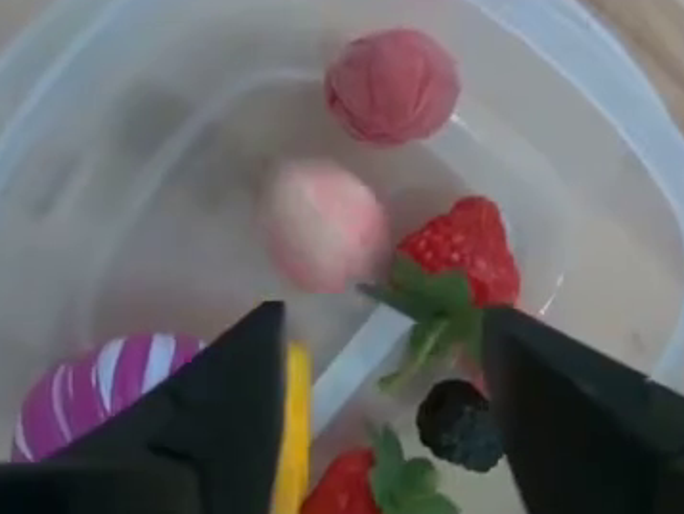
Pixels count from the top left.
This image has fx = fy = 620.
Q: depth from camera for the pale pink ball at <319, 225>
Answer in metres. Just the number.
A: 0.144
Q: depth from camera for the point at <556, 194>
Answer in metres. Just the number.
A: 0.188
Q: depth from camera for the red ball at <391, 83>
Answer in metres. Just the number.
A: 0.138
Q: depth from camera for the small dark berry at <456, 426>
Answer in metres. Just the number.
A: 0.184
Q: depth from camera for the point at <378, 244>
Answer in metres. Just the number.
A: 0.154
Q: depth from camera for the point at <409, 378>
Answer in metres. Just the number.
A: 0.195
